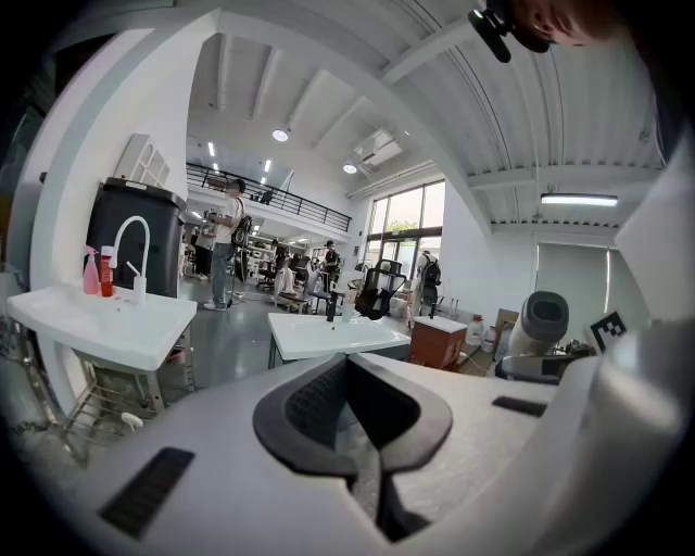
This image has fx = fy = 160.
1. How far does the sink table at 327,340 lie from the point of view of this shot?
70 centimetres.
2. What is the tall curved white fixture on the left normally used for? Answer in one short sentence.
It is a faucet, normally used to run water for washing.
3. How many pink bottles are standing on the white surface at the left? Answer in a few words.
Just one.
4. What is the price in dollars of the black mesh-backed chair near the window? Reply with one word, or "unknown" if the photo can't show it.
Unknown
5. Roughly how much farther back than the point at 419,193 is the point at 351,249?
245 centimetres.
6. Which of the two, the point at 260,207 or the point at 235,298, is further from the camera?
The point at 260,207.
